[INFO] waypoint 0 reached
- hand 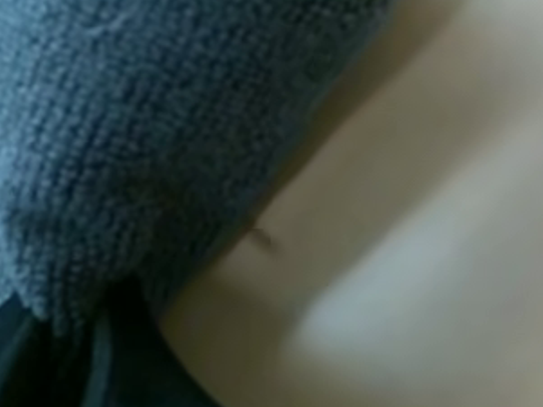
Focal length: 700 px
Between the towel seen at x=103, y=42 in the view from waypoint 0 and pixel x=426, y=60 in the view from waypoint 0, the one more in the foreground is the towel seen at x=103, y=42 in the view from waypoint 0.
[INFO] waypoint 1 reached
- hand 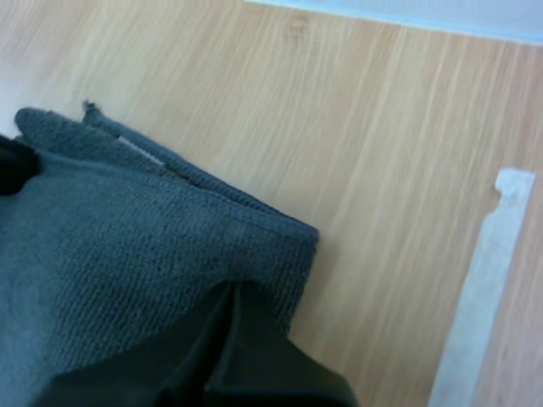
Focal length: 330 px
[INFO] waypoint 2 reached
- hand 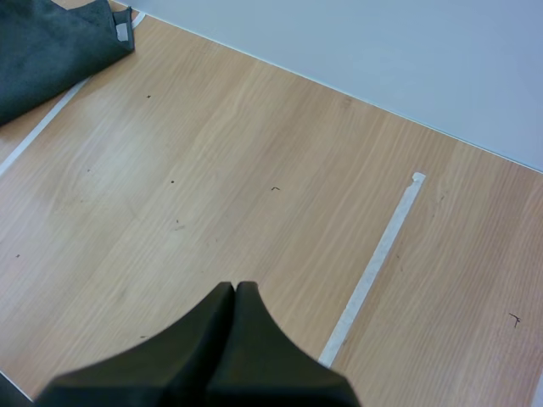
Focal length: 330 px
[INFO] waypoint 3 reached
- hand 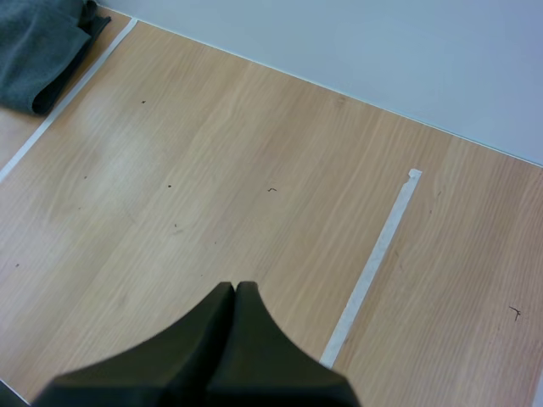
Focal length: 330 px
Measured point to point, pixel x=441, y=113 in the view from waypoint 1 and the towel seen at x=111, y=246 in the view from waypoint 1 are 14 cm apart.
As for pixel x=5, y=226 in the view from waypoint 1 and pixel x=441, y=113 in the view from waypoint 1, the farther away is pixel x=5, y=226 in the view from waypoint 1.
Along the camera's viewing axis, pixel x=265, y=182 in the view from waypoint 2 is 37 cm out.
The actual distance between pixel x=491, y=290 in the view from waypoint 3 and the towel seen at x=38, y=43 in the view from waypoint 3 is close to 60 cm.
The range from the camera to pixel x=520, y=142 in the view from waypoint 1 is 12 cm.
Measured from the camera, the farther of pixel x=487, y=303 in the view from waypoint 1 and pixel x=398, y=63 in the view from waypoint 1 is pixel x=398, y=63 in the view from waypoint 1.
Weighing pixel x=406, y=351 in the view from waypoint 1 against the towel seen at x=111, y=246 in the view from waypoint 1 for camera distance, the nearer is pixel x=406, y=351 in the view from waypoint 1.
